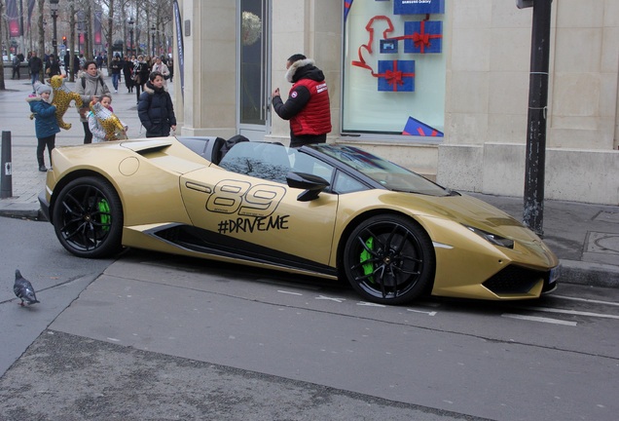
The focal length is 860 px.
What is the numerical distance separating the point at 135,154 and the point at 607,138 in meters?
6.79

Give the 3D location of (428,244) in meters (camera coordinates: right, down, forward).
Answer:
(0.91, 0.26, 6.50)

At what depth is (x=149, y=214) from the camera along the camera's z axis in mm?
7668

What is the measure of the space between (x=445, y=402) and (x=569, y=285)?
3784 millimetres

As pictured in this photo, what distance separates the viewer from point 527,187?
8961 millimetres

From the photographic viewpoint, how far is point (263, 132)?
1644 centimetres

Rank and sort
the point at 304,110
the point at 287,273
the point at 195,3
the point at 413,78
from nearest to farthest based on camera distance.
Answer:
the point at 287,273
the point at 304,110
the point at 413,78
the point at 195,3

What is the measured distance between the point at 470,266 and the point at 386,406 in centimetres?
214

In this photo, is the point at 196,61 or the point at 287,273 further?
the point at 196,61

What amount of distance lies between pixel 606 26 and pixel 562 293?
544 cm

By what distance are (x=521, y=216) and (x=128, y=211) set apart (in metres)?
4.98

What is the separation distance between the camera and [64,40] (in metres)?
72.4

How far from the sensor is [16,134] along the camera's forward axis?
20.1 meters

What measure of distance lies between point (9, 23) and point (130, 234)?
6725cm

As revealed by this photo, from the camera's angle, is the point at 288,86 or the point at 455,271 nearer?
the point at 455,271

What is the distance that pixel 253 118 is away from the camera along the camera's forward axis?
16.8 m

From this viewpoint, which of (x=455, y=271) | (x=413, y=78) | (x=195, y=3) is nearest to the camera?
(x=455, y=271)

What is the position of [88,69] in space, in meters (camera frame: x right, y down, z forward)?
(-3.87, -2.46, 14.93)

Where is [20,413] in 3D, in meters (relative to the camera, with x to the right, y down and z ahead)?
(-1.45, 1.02, 4.30)

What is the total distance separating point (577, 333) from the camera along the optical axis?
6.14 m

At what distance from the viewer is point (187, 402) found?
4.49 metres

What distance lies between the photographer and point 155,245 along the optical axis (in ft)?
25.2

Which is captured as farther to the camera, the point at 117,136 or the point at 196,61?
the point at 196,61
